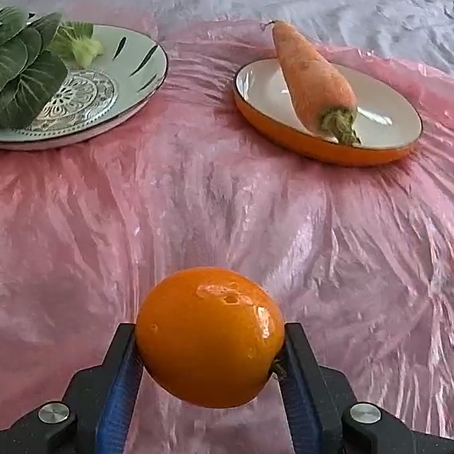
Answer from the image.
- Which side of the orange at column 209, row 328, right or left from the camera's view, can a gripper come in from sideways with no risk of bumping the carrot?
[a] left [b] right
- a
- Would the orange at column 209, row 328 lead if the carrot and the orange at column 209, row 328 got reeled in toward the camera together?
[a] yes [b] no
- a
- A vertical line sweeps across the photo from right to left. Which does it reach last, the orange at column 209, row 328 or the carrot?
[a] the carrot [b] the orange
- b
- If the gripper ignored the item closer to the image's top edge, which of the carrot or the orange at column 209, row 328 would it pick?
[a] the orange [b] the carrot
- a
